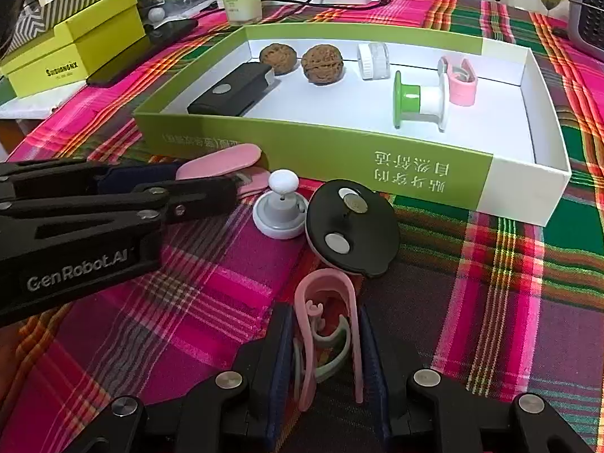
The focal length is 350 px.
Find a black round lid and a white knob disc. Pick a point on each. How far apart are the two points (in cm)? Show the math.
Black round lid: pixel (351, 226), depth ≈ 13.5 cm
White knob disc: pixel (280, 209), depth ≈ 14.3 cm
Gap in the image plane ≈ 2.9 cm
Depth gap = 14.3 - 13.5 = 0.8 cm
Total distance = √(gap in the image plane² + depth gap²) = √(2.9² + 0.8²) = 3.0 cm
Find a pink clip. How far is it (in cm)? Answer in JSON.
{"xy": [328, 279], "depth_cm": 12.1}
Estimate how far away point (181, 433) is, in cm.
5.7
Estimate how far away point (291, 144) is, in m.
0.16
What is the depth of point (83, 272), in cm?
7.9
